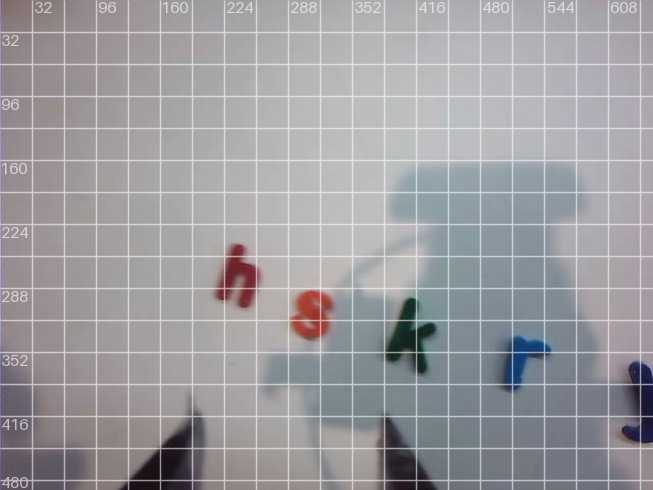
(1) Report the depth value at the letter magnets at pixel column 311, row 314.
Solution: 24.1 cm
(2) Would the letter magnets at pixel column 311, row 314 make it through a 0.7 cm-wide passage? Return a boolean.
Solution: false
